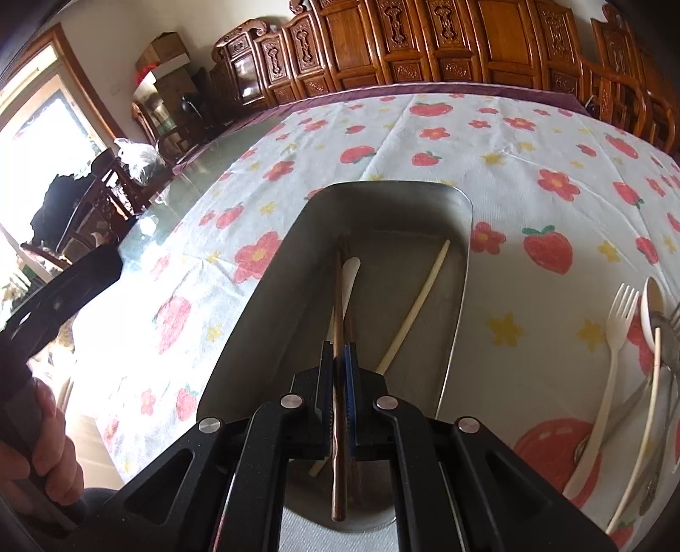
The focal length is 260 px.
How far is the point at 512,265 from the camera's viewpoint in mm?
168

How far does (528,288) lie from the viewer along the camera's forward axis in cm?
15.4

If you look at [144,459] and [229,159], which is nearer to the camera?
[144,459]

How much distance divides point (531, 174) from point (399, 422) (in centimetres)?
29.2

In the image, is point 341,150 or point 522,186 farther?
point 341,150

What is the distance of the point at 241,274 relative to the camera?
0.854 ft

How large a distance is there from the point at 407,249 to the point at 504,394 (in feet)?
0.434

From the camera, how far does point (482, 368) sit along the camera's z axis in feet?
0.456

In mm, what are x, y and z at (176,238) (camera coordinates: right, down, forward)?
(-277, -82, 380)

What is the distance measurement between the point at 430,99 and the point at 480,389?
51.5 cm

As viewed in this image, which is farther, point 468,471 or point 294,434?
point 294,434

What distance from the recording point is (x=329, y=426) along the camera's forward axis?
0.241 ft

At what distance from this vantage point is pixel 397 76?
0.863m

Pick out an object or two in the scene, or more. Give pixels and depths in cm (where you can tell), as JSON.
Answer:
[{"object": "pale spoon", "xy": [351, 276], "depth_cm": 20.5}, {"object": "brown chopstick", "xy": [338, 297]}, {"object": "metal tray", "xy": [272, 297], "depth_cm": 17.3}]

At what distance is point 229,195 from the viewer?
39.0 cm

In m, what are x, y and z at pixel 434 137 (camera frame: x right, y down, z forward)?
(0.132, -0.205, 0.301)

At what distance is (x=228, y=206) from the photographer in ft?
1.200

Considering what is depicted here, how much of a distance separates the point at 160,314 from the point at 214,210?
19.1cm
